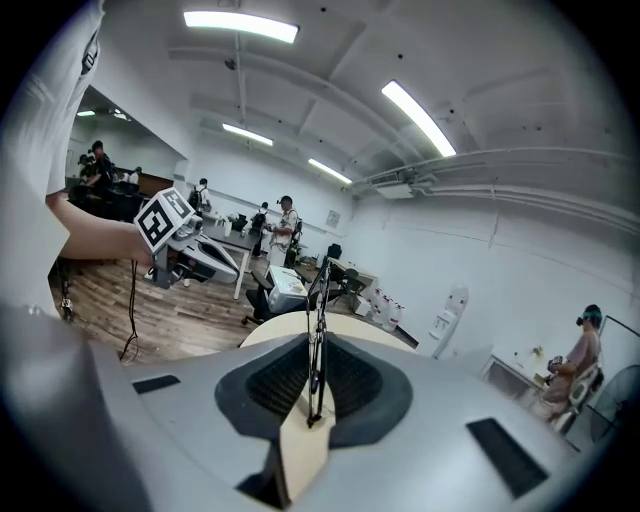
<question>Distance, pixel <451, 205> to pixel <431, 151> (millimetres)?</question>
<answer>1071</answer>
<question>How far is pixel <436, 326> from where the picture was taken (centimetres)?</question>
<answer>185.6</answer>
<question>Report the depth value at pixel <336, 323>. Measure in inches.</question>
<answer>33.2</answer>
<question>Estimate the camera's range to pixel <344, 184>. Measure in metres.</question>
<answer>4.426</answer>
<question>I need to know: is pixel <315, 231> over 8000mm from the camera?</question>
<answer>nope</answer>
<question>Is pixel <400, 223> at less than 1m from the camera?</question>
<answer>nope</answer>
